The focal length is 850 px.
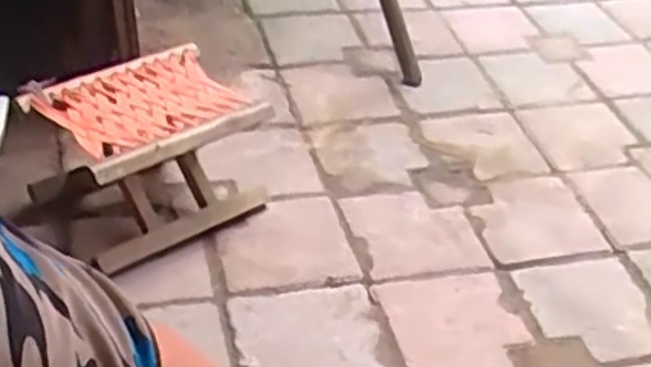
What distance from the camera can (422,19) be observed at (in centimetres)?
190.0

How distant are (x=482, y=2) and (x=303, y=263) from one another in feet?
3.700

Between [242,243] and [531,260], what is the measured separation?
438 millimetres

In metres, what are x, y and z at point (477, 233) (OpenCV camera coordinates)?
(0.239, 0.078, 1.334)

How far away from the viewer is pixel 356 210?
133.7 centimetres

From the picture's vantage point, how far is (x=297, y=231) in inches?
50.80

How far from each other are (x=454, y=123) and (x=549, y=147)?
193mm

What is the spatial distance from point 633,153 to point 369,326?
670mm

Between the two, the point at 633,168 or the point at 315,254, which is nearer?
the point at 315,254

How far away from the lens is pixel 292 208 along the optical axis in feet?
4.396

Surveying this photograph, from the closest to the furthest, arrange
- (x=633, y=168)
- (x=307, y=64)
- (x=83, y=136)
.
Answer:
(x=83, y=136), (x=633, y=168), (x=307, y=64)

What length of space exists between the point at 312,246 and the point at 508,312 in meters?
0.300

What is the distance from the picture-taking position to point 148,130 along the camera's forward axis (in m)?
1.147

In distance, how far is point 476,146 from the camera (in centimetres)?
156.3

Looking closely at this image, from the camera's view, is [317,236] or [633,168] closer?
[317,236]

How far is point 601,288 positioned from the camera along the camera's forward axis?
1244 mm

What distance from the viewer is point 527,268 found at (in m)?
1.261

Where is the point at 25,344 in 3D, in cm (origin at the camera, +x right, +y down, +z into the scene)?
(-8.9, 4.8, 25.5)

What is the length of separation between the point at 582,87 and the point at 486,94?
189mm

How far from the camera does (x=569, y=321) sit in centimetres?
118.1

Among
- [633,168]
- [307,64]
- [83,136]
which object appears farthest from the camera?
[307,64]

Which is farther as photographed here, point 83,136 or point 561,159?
point 561,159

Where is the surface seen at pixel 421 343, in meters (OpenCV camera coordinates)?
(0.128, 0.214, 1.134)
